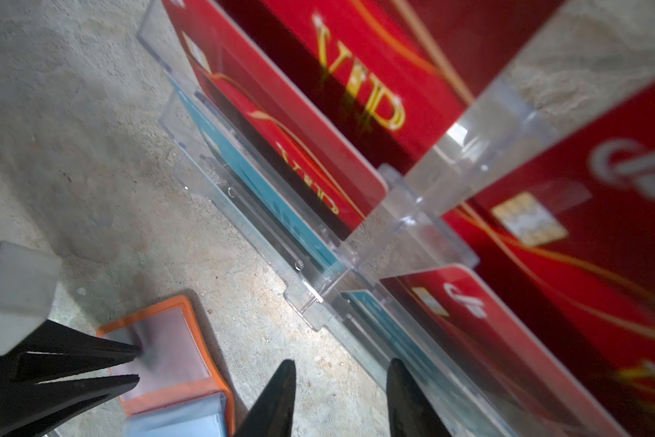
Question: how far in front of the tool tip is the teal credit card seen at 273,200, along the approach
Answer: Approximately 0.031 m.

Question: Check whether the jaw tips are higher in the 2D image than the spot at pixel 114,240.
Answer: No.

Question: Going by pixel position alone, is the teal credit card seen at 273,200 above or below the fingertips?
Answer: Above.

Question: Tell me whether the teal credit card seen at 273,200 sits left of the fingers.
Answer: Yes.

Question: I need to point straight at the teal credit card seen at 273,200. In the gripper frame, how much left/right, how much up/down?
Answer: 0.024 m left / 0.054 m up.

